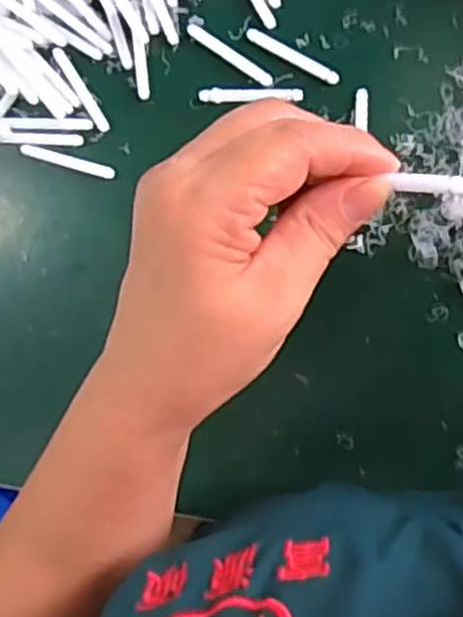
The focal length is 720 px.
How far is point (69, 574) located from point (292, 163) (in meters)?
0.189

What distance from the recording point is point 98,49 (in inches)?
16.73

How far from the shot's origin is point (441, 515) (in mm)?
271

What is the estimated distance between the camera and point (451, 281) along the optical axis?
378 mm

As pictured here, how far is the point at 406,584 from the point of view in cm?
23.2

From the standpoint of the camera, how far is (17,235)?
437 mm

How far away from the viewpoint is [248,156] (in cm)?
22.8

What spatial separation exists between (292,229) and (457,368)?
0.175 m

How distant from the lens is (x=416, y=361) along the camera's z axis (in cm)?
38.2

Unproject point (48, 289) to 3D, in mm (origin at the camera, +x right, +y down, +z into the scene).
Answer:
(-106, -12, 434)

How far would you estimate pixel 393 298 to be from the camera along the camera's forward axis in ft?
1.265

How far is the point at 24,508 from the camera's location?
31.3 cm

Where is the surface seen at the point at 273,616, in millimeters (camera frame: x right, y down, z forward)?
(14, 96, 232)

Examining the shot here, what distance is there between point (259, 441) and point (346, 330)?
3.14 inches

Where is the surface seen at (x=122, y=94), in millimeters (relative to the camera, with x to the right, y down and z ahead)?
(-63, -127, 424)
